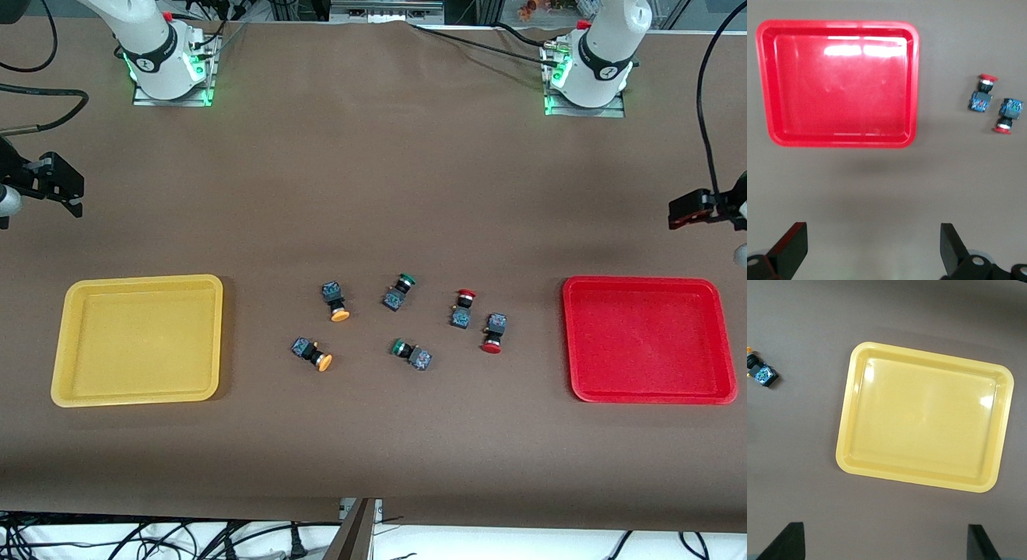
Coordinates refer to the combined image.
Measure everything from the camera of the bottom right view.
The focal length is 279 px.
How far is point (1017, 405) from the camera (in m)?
0.594
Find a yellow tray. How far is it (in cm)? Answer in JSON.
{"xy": [923, 417], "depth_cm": 58.6}
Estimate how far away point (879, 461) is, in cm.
58.7
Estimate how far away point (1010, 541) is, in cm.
60.7
